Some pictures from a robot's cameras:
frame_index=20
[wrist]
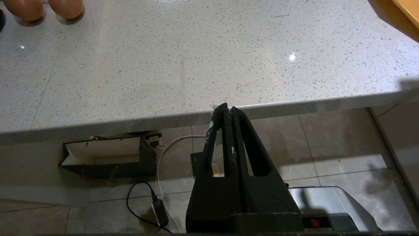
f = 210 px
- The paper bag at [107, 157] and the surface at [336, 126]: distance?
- 47.5 inches
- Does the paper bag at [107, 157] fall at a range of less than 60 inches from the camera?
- Yes
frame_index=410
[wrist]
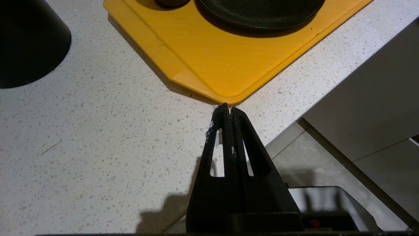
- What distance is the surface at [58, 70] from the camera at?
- 11.8 inches
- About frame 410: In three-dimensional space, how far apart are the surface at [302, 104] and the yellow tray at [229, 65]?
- 4.2 inches
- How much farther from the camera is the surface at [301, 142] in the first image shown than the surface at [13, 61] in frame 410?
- 35.7 inches
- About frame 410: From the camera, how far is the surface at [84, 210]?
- 8.7 inches
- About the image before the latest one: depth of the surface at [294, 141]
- 46.2 inches
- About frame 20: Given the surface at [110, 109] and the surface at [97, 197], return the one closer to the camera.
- The surface at [110, 109]
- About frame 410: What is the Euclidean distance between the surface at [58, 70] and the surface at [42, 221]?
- 7.8 inches
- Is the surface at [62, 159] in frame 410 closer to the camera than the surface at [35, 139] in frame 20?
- Yes
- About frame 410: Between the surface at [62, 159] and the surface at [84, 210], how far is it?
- 2.7 inches
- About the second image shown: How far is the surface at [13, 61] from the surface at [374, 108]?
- 37.5 inches
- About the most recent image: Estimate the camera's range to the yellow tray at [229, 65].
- 11.6 inches
